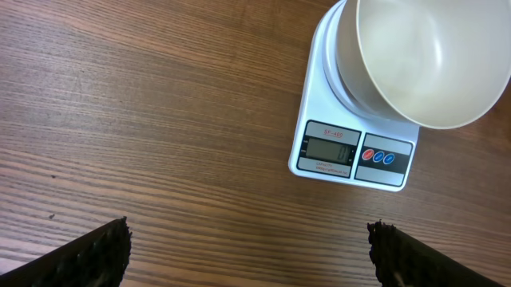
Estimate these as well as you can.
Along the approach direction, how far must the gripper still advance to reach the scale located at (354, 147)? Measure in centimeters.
19.0 cm
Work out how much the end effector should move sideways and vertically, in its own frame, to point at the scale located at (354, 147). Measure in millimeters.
right 110 mm and down 59 mm
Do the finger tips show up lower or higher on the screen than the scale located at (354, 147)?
lower
